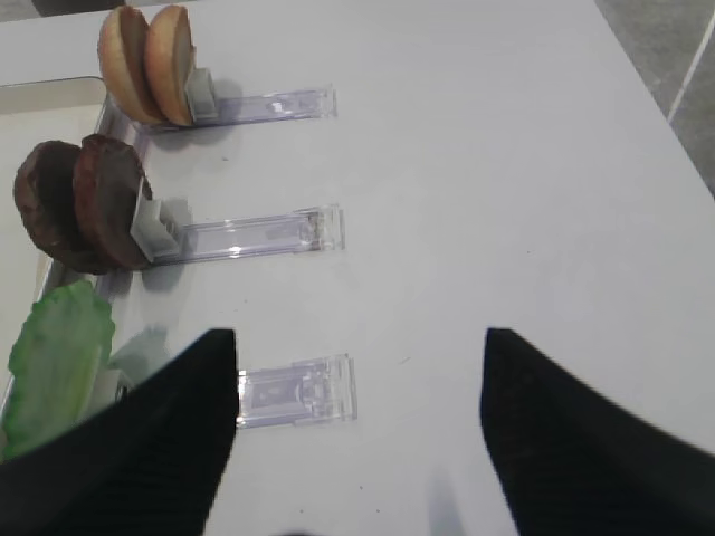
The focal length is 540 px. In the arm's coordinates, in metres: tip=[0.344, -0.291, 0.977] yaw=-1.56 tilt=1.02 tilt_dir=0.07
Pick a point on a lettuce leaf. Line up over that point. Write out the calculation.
Lettuce leaf: at (56, 362)
Spot straight below the gripper: (392, 530)
Gap right in the image ≈ -0.159 m
Gap up in the image ≈ 0.064 m
Image right, in the arm's axes = (cos(yaw), sin(yaw)) = (cos(-1.56), sin(-1.56)) = (0.011, -1.000)
Image up, in the arm's axes = (-sin(yaw), cos(yaw)) = (1.000, 0.011)
Move = gap right × image right + gap up × image up = -0.159 × (0.011, -1.000) + 0.064 × (1.000, 0.011) = (0.062, 0.160) m
New position = tip + move = (0.344, -0.291) + (0.062, 0.160) = (0.406, -0.131) m
Distance to move = √(0.062² + 0.160²) = 0.172 m
Lined up already (within 0.02 m)? 0.172 ≥ 0.02, so no
